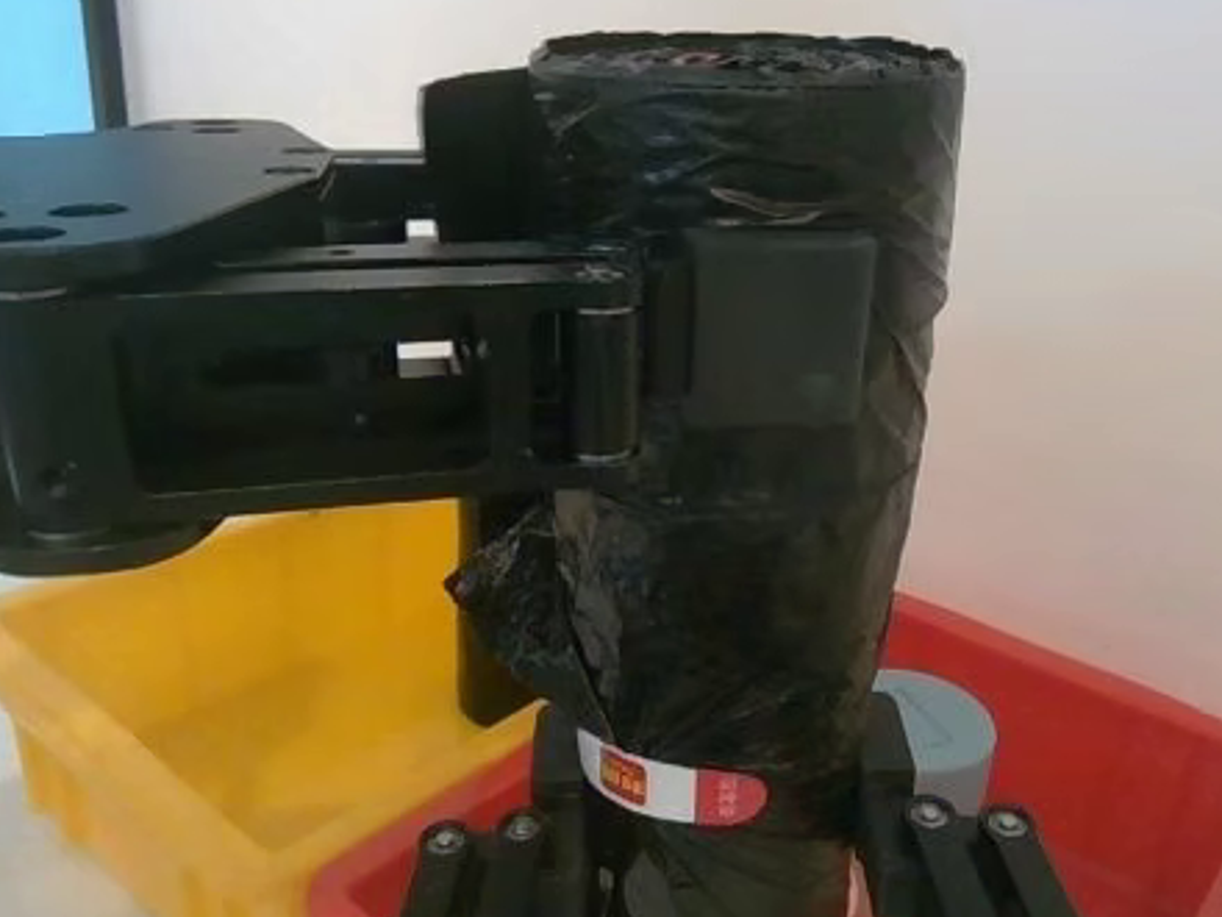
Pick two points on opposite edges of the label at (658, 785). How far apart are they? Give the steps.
Real size: about 2.5 cm
Edge pixels: (582, 765), (762, 813)
Size in the image = sqrt((762 - 582)^2 + (813 - 765)^2) = 186 px
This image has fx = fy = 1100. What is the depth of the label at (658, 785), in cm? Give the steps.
Depth = focal length * real size / size in the image = 1100 * 2.5 / 186 = 14.8 cm
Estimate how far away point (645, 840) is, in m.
0.15
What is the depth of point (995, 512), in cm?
45.3
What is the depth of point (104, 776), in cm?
29.3
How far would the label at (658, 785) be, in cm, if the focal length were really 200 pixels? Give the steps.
Depth = focal length * real size / size in the image = 200 * 2.5 / 186 = 2.7 cm
